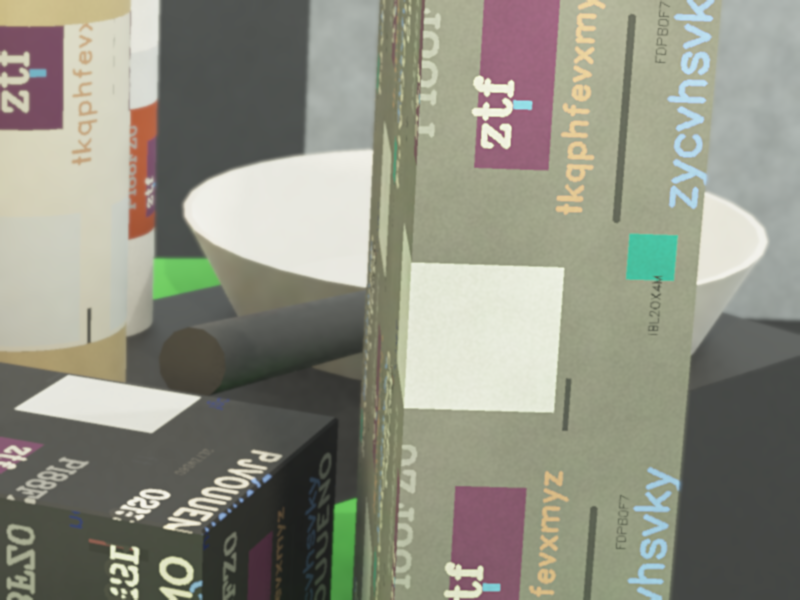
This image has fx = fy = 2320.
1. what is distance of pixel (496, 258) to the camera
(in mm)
Approximately 464 millimetres
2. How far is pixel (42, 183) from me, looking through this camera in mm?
Approximately 762 millimetres
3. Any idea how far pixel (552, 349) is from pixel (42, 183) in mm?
Approximately 331 millimetres
